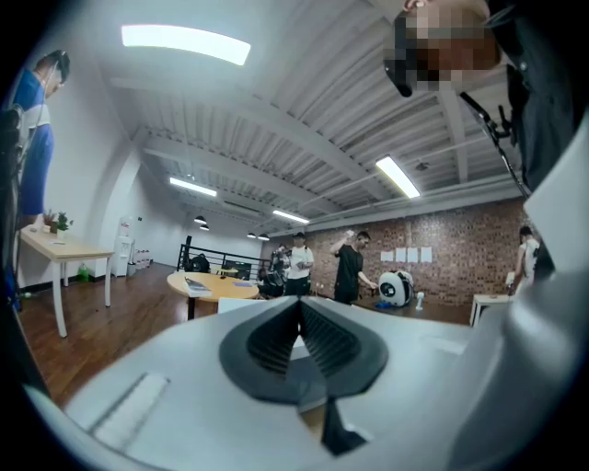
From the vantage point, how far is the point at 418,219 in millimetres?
2470

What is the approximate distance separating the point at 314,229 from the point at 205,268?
155.64 inches

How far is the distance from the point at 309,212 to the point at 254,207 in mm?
1991

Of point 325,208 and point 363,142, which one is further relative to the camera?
point 325,208

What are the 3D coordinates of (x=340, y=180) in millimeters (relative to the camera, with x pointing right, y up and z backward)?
(985, 1138, -3005)

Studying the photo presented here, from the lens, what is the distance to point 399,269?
256.9 centimetres

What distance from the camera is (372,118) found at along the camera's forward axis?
138.0 cm

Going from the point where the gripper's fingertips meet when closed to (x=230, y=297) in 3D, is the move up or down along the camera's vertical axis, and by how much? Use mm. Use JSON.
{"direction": "down", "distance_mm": 517}

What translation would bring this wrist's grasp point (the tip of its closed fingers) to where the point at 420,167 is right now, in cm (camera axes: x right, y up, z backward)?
(160.2, 87.2, -126.1)

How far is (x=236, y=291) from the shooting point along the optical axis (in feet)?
4.15

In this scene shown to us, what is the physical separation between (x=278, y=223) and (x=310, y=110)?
4.27 meters

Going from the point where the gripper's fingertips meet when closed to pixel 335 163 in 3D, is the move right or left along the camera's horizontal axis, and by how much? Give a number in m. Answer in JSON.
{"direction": "right", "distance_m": 0.597}

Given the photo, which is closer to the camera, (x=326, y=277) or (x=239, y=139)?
(x=239, y=139)

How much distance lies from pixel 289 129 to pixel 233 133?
1104 millimetres

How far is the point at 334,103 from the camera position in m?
1.31

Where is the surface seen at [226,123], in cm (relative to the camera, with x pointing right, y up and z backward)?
(-109.3, 166.9, -171.8)

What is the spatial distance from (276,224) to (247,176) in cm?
280.7

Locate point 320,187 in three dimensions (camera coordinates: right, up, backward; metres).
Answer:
(0.600, 1.092, -3.391)

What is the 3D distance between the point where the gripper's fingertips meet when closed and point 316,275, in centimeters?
492.3

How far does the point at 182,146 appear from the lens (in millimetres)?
2044

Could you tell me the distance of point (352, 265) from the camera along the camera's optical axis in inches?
73.98

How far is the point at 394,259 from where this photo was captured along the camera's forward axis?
2724 millimetres

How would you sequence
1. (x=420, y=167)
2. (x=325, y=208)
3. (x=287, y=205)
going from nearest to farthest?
(x=420, y=167), (x=325, y=208), (x=287, y=205)

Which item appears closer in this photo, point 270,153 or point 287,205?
point 270,153

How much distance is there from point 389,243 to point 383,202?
0.97 m

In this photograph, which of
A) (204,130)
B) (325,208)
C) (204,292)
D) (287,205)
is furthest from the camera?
(287,205)

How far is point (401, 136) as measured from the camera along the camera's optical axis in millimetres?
1500
